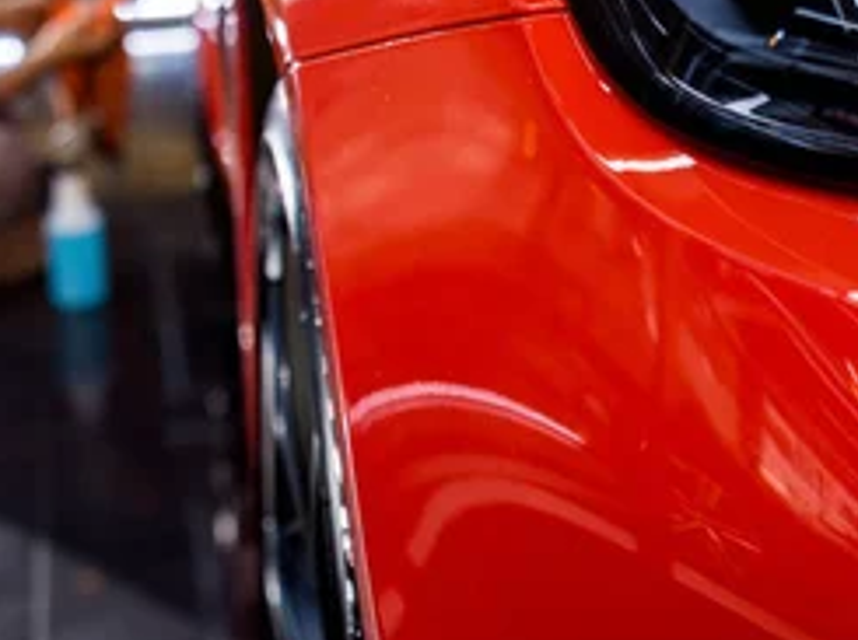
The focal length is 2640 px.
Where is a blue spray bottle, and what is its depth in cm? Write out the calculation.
Position in the image: (75, 246)
Edge pixels: (68, 169), (82, 309)
Size in the image = √((82 - 68)² + (309 - 169)²) = 141 px
Real size ≈ 18.6 cm
Distance = focal length · real size / size in the image = 2640 · 18.6 / 141 = 348.3 cm
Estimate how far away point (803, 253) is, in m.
1.758
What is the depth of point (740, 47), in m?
1.809
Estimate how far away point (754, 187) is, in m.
1.783
